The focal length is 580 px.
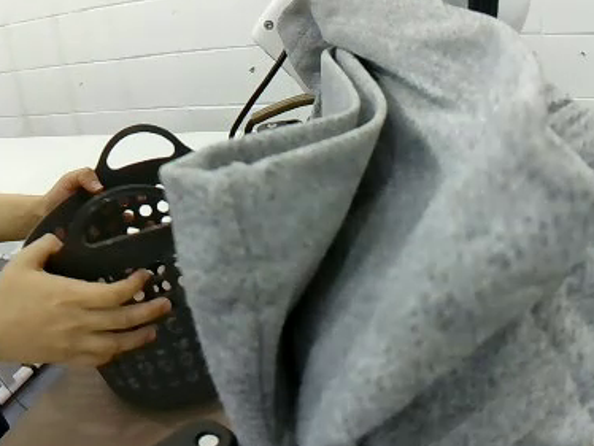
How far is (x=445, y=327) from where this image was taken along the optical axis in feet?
0.229

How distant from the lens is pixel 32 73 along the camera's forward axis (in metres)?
2.063

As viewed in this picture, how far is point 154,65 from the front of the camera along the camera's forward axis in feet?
6.268

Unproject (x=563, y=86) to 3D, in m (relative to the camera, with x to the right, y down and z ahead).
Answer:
(0.834, -0.404, 1.620)

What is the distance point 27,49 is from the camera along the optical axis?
202.1 centimetres

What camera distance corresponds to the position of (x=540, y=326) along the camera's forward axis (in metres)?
0.075

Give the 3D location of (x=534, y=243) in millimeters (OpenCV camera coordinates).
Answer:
(29, 3, 66)

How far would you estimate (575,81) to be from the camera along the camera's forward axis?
1598 millimetres

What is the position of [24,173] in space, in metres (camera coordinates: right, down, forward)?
(-0.697, -0.118, 1.355)

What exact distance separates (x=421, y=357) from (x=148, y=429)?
0.549m

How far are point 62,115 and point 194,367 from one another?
6.064ft

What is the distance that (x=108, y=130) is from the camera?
2.062 meters

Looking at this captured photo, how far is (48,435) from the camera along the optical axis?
54.7 centimetres

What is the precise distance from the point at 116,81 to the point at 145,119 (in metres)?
0.179

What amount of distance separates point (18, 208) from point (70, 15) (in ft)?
5.194

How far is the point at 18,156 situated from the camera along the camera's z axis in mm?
1486
